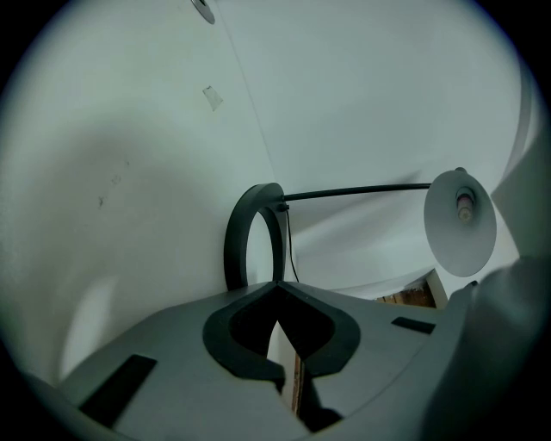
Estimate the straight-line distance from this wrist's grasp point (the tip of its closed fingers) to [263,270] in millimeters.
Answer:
55

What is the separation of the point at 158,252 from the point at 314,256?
49.2 centimetres

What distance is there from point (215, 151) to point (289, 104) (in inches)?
7.23

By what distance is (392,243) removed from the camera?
408 mm

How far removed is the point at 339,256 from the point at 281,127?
1.491ft

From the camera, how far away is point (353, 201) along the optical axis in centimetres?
30.7

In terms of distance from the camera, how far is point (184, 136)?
0.199 feet

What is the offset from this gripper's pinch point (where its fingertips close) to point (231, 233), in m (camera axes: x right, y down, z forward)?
(-0.041, -0.043, -0.013)

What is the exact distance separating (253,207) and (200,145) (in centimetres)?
7.2

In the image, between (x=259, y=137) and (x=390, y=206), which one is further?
(x=390, y=206)

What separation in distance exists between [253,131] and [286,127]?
72mm

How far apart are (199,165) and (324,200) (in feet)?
0.97

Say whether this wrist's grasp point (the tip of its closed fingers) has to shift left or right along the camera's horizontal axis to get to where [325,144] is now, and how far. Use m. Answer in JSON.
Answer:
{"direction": "right", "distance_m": 0.091}

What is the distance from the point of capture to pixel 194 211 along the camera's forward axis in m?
0.07

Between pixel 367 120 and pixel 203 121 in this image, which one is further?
pixel 367 120

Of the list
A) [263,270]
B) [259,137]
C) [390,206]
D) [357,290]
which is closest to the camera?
[263,270]

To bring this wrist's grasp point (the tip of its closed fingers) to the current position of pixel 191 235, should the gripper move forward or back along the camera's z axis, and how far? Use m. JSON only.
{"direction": "back", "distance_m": 0.043}

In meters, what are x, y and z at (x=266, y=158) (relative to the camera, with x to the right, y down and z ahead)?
(-0.015, -0.115, 0.227)

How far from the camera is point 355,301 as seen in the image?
0.198 ft

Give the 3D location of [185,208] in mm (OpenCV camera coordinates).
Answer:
(-49, -7, 64)

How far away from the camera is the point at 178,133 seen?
0.185 feet

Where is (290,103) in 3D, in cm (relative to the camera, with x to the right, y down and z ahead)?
(2.8, -19.9, 17.6)

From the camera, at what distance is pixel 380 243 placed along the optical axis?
0.41 metres

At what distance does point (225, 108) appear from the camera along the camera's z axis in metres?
0.10

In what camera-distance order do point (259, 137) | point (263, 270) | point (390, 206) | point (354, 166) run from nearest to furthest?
point (263, 270)
point (259, 137)
point (354, 166)
point (390, 206)

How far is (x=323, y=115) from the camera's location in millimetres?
186

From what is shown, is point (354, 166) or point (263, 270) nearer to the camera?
point (263, 270)
